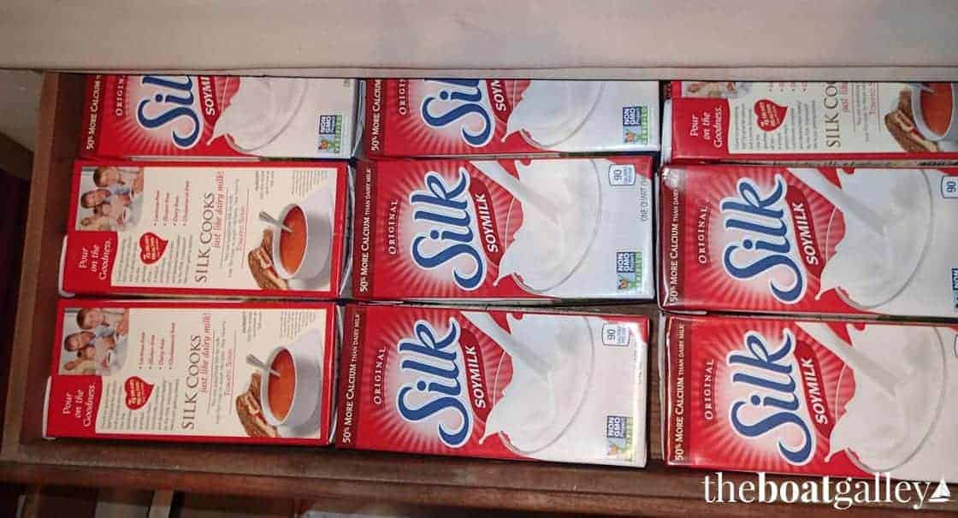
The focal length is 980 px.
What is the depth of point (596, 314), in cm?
63.3
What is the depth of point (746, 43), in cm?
60.2
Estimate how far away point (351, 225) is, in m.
0.658
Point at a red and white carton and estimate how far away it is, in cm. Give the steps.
Pixel: (494, 385)
Edge pixels: (342, 376), (644, 391)
Apparent size = √((644 - 342)² + (391 - 376)²) = 302 px
True size ≈ 19.3 cm
Depth = focal length · true size / apparent size = 980 · 19.3 / 302 = 62.6 cm
